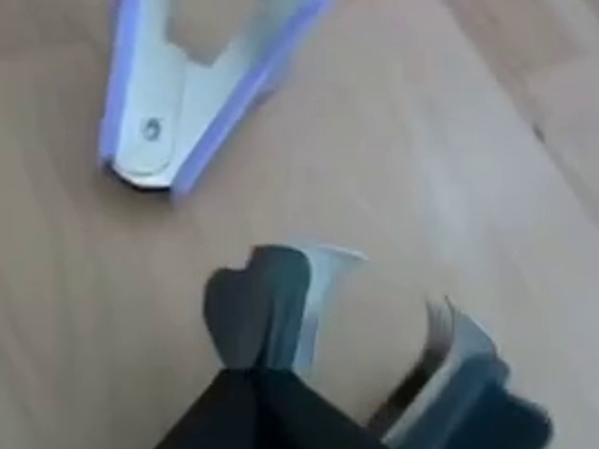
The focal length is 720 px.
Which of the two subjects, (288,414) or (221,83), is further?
(221,83)

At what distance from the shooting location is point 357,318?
0.491ft

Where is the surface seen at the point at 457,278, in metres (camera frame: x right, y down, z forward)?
(0.034, 0.012, 0.164)

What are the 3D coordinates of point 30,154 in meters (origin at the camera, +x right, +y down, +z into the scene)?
(-0.053, -0.014, 0.137)

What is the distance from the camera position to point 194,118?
14.3 cm

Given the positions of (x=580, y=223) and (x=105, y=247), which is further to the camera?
(x=580, y=223)

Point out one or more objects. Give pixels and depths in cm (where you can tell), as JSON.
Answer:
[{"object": "purple stapler remover", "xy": [188, 58]}, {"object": "dark grey stapler remover", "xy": [491, 427], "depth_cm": 14.5}]

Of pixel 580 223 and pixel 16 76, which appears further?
pixel 580 223

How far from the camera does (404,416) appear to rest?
137 mm

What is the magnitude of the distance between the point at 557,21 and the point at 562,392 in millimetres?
110

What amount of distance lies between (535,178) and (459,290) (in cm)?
4.1

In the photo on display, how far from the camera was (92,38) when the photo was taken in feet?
0.507

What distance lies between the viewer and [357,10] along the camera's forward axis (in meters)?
0.190

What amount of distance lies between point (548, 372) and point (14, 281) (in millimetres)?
113

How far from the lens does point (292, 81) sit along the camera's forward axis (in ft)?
0.562

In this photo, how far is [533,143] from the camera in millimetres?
193

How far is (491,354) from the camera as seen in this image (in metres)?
0.154

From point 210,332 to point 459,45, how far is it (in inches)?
4.32
